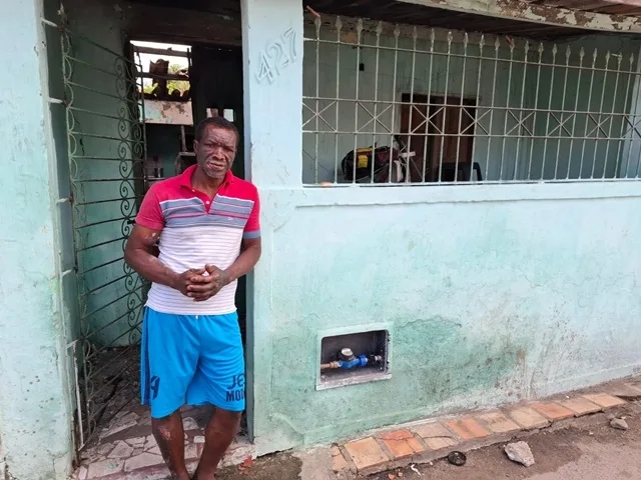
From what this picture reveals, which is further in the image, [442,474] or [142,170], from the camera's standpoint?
[142,170]

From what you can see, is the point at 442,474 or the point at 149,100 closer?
the point at 442,474

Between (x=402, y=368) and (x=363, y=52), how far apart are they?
120 inches

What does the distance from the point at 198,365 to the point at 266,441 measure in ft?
2.80

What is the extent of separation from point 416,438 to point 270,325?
51.4 inches

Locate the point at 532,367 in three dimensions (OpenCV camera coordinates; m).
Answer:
(1.67, 1.00, 3.54)

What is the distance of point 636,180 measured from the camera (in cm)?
363

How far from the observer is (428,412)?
3.22m

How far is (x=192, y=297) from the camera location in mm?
2010

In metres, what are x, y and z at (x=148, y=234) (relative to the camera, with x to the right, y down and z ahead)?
(-0.78, -0.02, 2.04)

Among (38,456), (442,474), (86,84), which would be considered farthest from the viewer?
(86,84)

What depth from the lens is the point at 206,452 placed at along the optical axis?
7.73 feet

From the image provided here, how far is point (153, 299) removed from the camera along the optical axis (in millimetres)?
2135

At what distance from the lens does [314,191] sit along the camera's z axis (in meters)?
2.61

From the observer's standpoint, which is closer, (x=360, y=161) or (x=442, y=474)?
(x=442, y=474)

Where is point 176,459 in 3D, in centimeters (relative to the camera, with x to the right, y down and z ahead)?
(-73, 112, 229)

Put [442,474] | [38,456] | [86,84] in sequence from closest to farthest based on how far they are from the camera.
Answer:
[38,456], [442,474], [86,84]

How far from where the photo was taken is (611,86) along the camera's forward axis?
427 cm

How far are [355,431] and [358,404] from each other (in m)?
0.19

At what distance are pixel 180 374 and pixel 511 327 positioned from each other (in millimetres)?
2427

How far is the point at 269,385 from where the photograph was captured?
8.91 ft

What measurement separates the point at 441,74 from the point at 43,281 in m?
4.17

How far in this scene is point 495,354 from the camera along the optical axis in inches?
132
